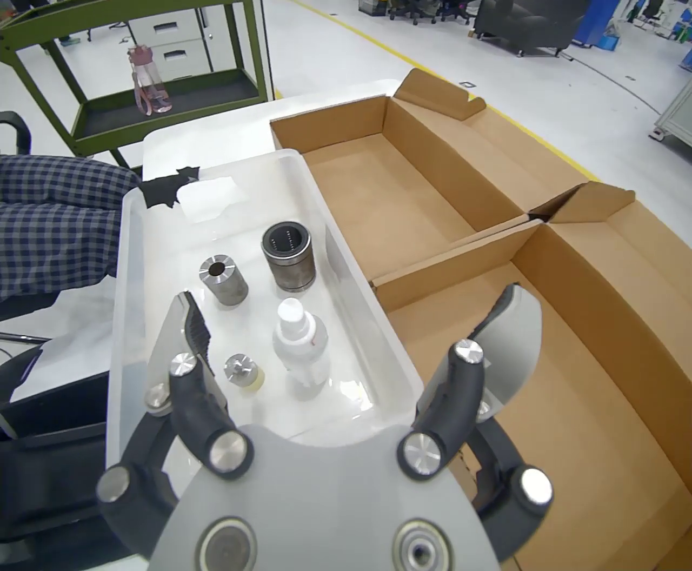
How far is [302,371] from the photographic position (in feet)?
0.65

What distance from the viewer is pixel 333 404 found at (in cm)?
24.6

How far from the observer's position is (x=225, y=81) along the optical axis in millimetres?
1025

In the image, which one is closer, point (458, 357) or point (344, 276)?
point (458, 357)

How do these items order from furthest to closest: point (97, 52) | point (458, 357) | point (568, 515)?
point (97, 52) > point (568, 515) > point (458, 357)

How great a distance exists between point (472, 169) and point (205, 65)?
1.86 m

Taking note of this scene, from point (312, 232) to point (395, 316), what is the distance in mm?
150

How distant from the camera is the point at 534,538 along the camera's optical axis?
0.598 feet

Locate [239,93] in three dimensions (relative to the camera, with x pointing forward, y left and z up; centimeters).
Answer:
(96.3, 37.7, 69.8)

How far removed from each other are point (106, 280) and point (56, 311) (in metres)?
0.20

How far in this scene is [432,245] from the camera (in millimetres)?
339

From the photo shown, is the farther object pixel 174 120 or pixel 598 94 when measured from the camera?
pixel 598 94

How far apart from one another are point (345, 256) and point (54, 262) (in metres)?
0.57

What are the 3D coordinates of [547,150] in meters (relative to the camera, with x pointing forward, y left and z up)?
(0.446, -0.389, 0.231)

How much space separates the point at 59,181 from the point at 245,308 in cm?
57.6

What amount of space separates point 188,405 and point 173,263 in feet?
1.05

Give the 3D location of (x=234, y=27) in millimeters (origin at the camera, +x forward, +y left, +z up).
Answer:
(931, 394, 957)

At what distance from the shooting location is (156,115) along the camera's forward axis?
88.7cm

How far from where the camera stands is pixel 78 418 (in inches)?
19.78

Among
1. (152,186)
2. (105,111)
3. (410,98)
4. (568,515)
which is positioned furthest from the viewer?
(105,111)

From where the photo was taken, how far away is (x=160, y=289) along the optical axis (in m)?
0.31

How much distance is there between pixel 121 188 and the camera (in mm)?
580

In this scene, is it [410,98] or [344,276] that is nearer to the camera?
[344,276]
